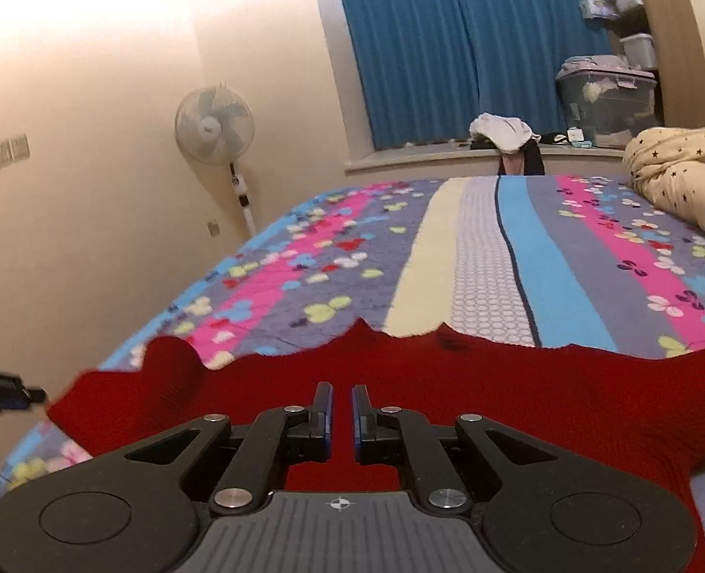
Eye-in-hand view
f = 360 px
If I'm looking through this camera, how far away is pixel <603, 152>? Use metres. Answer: It's roughly 1.484 metres from the lens.
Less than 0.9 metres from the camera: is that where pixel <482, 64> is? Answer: No
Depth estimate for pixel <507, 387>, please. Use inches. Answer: Around 12.4 inches.
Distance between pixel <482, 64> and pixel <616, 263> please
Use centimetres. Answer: They're about 204.9 centimetres apart.
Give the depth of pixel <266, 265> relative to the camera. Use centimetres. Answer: That's 78.9 centimetres.
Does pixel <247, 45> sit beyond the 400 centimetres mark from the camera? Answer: No
